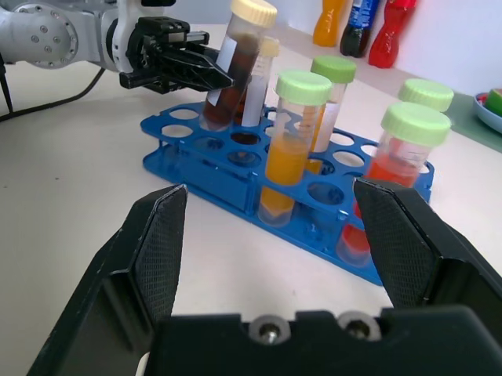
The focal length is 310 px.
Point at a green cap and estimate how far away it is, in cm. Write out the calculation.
Location: (413, 123)
Edges: (386, 112), (446, 135)
Size in pixels = sqrt((446 - 386)^2 + (135 - 112)^2) = 64 px
True size ≈ 3.2 cm
Distance = focal length * true size / size in pixels = 310 * 3.2 / 64 = 15.5 cm
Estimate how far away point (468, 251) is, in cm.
6.3
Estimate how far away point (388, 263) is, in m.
0.081
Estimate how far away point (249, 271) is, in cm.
22.0
